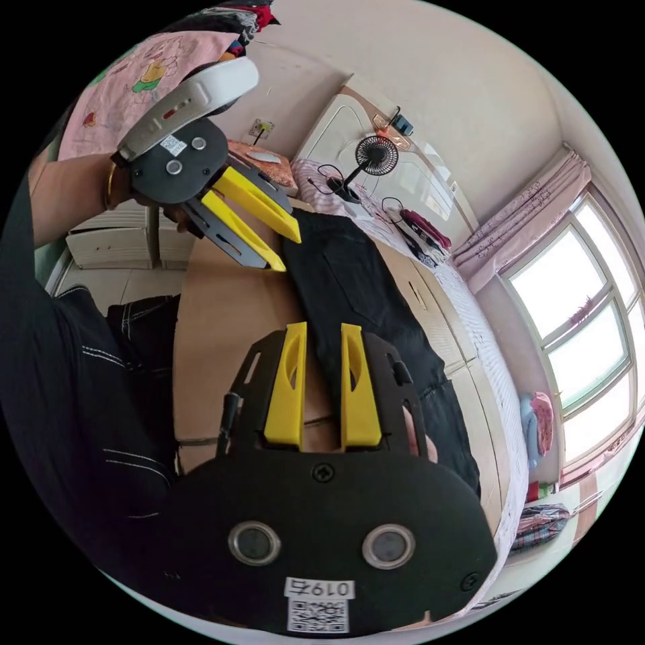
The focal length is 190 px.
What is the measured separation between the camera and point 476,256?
3.861 meters

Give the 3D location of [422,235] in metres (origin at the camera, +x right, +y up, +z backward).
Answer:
(1.399, 1.278, -2.147)

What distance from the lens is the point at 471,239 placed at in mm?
3851

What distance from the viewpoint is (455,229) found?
3611 millimetres

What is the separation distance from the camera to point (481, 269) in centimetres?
375.8

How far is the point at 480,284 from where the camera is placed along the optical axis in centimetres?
385.6

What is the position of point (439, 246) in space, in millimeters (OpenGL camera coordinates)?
(1637, 1141, -2122)

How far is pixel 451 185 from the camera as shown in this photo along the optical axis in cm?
255.7

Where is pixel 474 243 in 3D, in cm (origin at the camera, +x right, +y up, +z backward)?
(426.2, 236.7, -380.3)

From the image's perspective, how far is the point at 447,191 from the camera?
8.731 feet

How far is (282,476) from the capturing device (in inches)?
3.68

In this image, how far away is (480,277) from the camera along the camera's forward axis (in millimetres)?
3823
